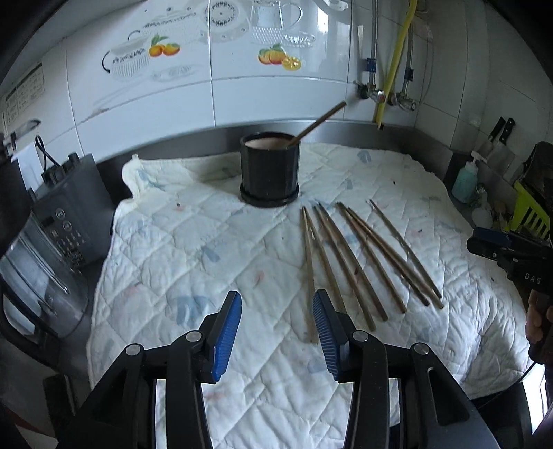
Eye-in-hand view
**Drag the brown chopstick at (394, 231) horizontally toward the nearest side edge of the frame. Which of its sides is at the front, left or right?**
Right

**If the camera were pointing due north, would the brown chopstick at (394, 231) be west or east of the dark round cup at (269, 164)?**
East

